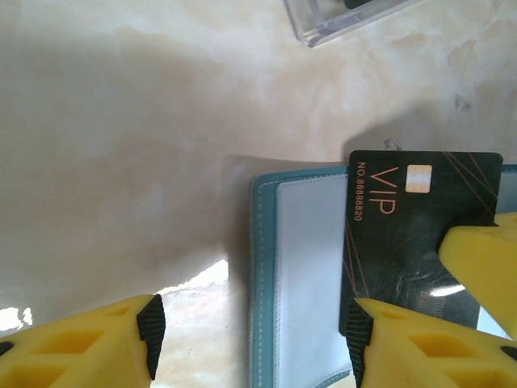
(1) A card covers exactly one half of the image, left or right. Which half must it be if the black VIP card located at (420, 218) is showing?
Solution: Left
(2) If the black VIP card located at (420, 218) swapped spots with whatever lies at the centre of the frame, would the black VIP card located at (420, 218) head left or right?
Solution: Left
